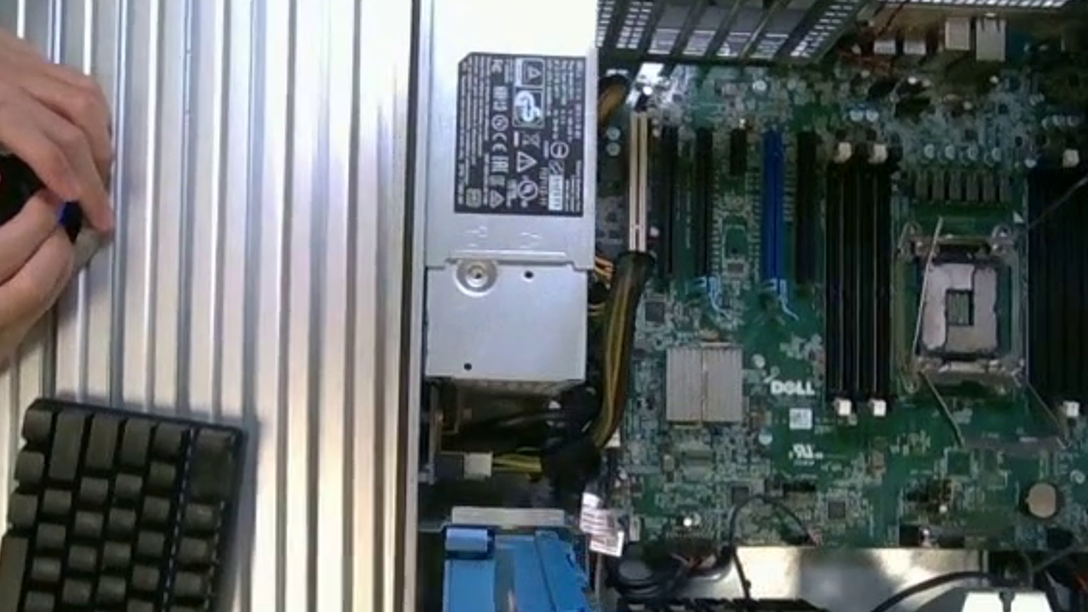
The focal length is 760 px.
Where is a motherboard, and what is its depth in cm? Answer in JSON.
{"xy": [873, 330], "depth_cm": 43.6}
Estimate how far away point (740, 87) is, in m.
0.443
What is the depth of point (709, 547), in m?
0.433
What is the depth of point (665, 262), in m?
0.429
